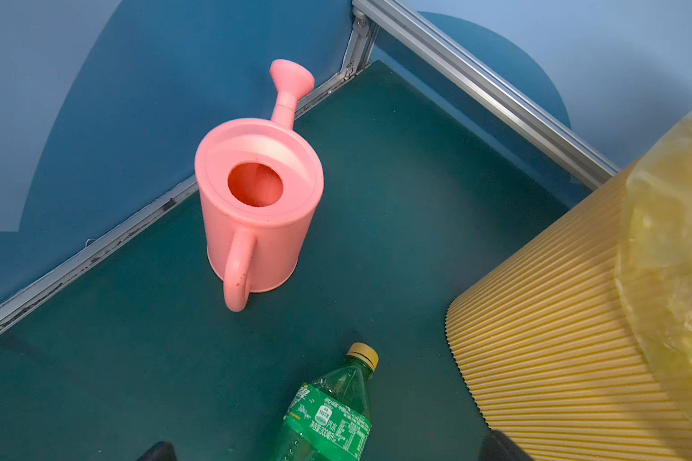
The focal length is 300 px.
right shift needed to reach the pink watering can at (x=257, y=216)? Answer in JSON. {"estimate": false}
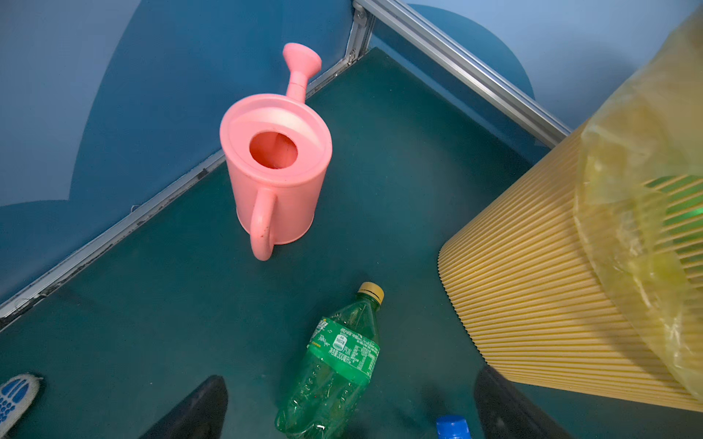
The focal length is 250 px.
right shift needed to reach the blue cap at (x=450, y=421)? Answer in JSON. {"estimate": true}
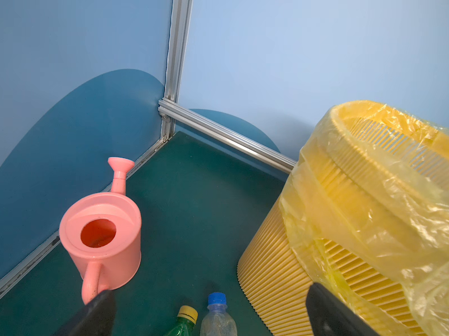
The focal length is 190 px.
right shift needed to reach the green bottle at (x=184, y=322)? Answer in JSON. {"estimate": false}
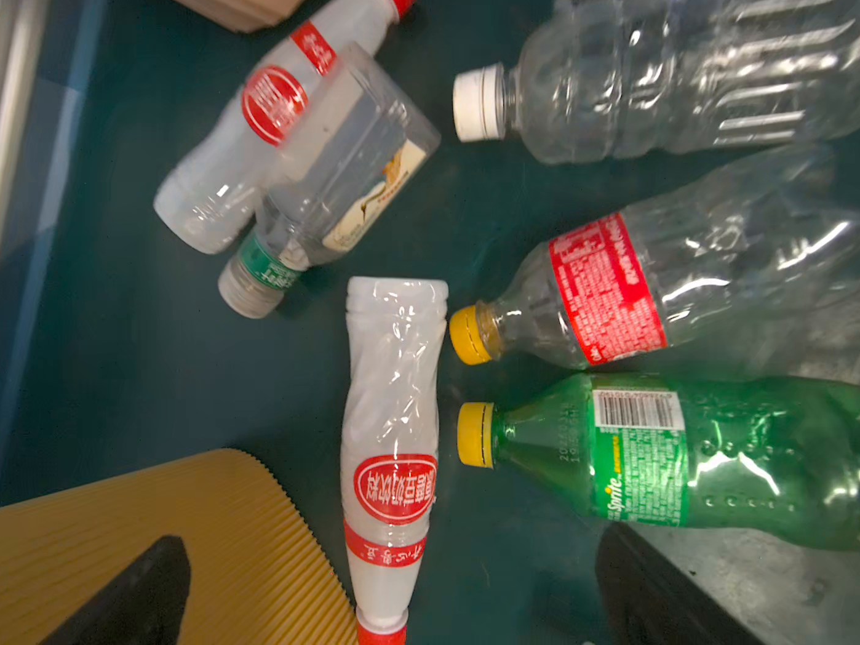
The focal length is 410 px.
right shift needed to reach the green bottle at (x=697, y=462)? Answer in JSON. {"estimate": true}
